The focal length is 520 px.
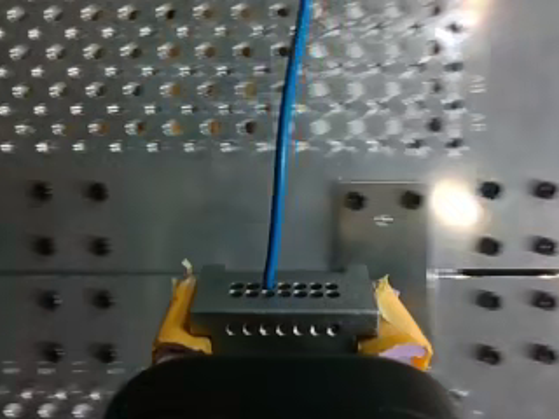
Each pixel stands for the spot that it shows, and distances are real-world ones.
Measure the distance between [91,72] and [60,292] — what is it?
0.122m

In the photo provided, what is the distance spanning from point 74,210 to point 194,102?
0.089m

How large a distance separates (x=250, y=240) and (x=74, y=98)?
0.400 ft

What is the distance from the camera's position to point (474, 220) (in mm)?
285

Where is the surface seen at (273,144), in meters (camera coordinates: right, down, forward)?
(-0.003, -0.035, 0.285)

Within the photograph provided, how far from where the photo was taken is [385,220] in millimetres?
282

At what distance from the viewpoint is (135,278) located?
0.291 meters

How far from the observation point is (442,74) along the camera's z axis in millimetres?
281

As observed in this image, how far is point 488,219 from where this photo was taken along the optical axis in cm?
28.5

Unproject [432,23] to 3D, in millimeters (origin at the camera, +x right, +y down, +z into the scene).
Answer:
(80, -97, 279)

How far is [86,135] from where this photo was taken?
0.940 ft

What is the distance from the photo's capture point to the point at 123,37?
283mm

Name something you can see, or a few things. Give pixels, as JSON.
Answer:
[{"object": "connector", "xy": [280, 306]}]

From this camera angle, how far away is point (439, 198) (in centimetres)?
28.5

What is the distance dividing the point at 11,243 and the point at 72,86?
0.305 feet
